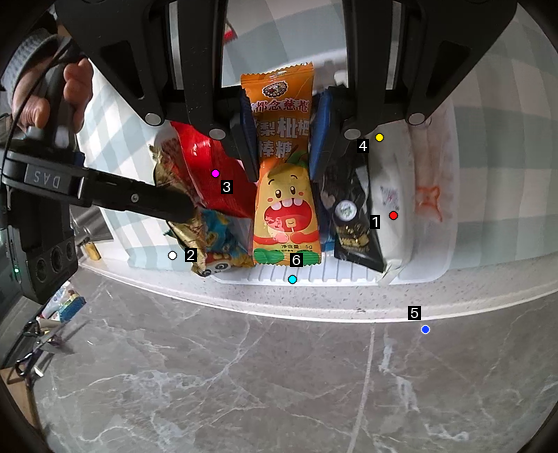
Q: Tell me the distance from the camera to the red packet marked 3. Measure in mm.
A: 161
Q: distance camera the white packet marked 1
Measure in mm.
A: 140
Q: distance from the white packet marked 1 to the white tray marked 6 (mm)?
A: 125
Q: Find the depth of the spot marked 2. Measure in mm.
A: 323
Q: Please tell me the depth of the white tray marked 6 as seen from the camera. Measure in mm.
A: 221
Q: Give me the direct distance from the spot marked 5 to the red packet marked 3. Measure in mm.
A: 224
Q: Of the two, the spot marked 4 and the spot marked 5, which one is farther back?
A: spot marked 5
